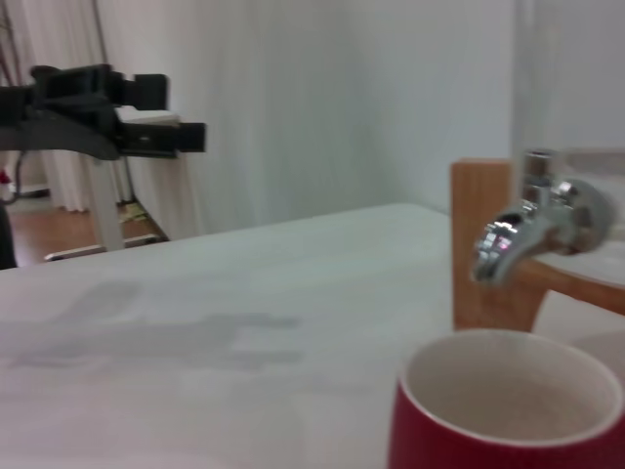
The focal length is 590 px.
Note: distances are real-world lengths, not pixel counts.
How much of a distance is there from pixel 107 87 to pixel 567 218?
27.2 centimetres

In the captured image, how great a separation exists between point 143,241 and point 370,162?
2.450 metres

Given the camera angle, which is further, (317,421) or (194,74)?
(194,74)

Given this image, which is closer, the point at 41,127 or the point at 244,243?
the point at 41,127

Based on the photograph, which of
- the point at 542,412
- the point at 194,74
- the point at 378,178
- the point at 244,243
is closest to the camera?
the point at 542,412

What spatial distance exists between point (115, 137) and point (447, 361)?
0.903 ft

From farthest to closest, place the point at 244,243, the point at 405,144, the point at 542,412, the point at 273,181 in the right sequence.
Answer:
the point at 273,181
the point at 405,144
the point at 244,243
the point at 542,412

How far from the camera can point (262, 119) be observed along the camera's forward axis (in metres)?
1.300

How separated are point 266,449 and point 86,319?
246 mm

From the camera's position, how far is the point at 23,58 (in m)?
3.268

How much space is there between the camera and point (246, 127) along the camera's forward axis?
4.623 ft

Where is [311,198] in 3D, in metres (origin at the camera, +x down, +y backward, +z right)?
(-0.075, -1.142, -0.016)

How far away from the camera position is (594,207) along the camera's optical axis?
0.251 metres

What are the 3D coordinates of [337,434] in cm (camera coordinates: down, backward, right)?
(11.3, -34.2, 1.1)

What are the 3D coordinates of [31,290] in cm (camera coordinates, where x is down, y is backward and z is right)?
(5.1, -57.1, -27.5)

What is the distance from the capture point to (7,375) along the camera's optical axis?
42.0 centimetres

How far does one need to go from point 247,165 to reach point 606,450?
4.309ft

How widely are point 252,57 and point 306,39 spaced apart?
0.925ft

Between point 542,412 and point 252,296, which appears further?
point 252,296

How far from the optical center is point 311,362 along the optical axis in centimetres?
41.9

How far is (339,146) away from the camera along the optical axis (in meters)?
0.989

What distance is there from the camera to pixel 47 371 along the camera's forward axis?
0.422m

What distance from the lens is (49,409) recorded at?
37.8 centimetres
